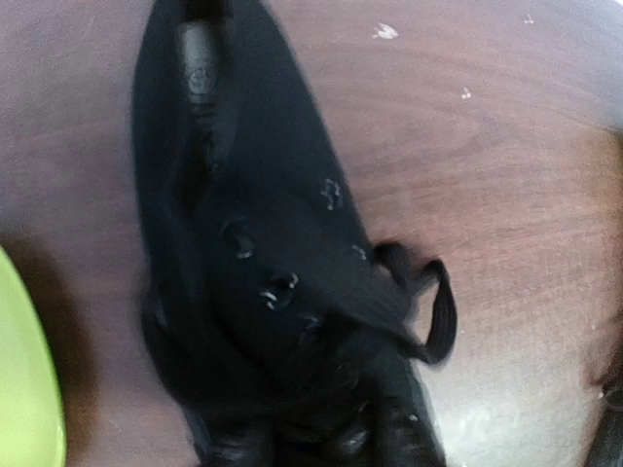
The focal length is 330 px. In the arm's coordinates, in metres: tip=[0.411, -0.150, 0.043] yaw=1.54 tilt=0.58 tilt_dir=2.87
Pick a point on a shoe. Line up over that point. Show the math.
Shoe: pixel (282, 347)
Where the gripper would land: (310, 382)
Error right in the picture ≈ -0.013 m
Error up in the picture ≈ 0.018 m
Picture right, in the arm's axes = (cos(yaw), sin(yaw)) = (cos(1.54), sin(1.54)) = (0.031, 1.000)
Picture up, in the arm's axes = (-sin(yaw), cos(yaw)) = (-1.000, 0.031)
Move = error right × picture right + error up × picture up = -0.013 × (0.031, 1.000) + 0.018 × (-1.000, 0.031) = (-0.018, -0.012) m
Target = tip + move = (0.411, -0.150) + (-0.018, -0.012) = (0.393, -0.162) m
Distance to move = √((-0.018)² + (-0.012)²) = 0.022 m
Lined up already (within 0.02 m)? 0.022 ≥ 0.02, so no
